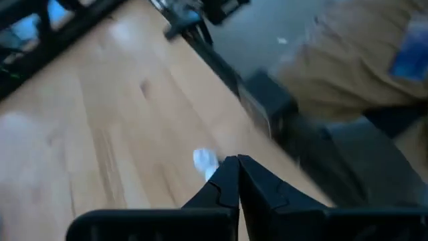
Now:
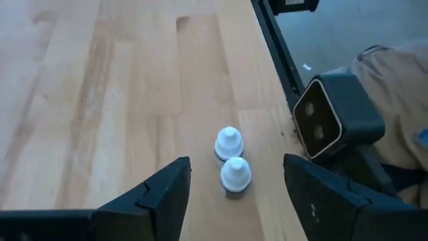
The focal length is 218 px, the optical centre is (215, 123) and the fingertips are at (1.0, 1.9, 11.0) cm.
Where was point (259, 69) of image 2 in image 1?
[214, 91]
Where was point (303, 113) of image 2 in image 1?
[250, 111]
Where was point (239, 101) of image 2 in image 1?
[208, 122]
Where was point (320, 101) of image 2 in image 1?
[249, 101]
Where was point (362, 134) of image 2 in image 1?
[282, 110]
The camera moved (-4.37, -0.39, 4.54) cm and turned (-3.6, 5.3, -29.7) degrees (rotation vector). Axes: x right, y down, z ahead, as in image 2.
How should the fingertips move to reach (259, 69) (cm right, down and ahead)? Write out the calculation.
In image 1: (214, 91)
Lens distortion: small
Without the rotation = (214, 91) rotated by (3.6, -5.3, 29.7) degrees = (214, 76)
Shift in x = 214 − 259 = -45 px
Pixels from centre = 214 − 215 = -1 px
Depth = (focal length × move right − pixels from centre × move ahead) / shift = (218 × (-4.37) − (-1) × 4.54) / (-45) = (-952.66 − (-4.54)) / (-45) = -948.12 / (-45) = 21.1 cm
Right of the camera = (x − centre x) × depth / focal length = (259 − 215) × 21.1 / 218 = 4.3 cm
Down from the camera = (y − centre y) × depth / focal length = (69 − 123) × 21.1 / 218 = -5.2 cm
Offset = (right, down, depth) − fingertips = (4.3, -5.2, 21.1) − (1.0, 1.9, 11.0) = (3.3, -7.1, 10.1) cm
Between the fingers? no
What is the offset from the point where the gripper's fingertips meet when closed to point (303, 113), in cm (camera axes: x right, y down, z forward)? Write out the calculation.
In image 1: (250, 111)
Lens distortion: small
Without the rotation = (250, 111) rotated by (3.6, -5.3, 29.7) degrees = (235, 112)
Shift in x = 235 − 303 = -68 px
Pixels from centre = 235 − 215 = 20 px
Depth = (focal length × move right − pixels from centre × move ahead) / shift = (218 × (-4.37) − 20 × 4.54) / (-68) = (-952.66 − 90.8) / (-68) = -1043.46 / (-68) = 15.3 cm
Right of the camera = (x − centre x) × depth / focal length = (303 − 215) × 15.3 / 218 = 6.2 cm
Down from the camera = (y − centre y) × depth / focal length = (113 − 123) × 15.3 / 218 = -0.7 cm
Offset = (right, down, depth) − fingertips = (6.2, -0.7, 15.3) − (1.0, 1.9, 11.0) = (5.2, -2.6, 4.3) cm
Between the fingers? no
